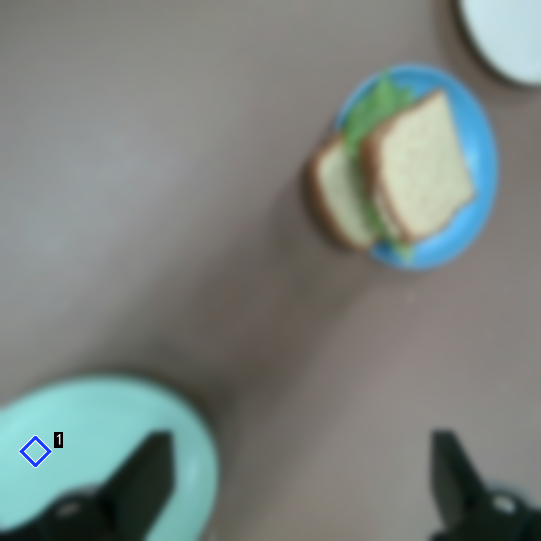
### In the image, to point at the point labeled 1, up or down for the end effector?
Down.

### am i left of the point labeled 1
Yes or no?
No.

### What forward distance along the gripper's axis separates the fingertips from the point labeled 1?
0.176 meters.

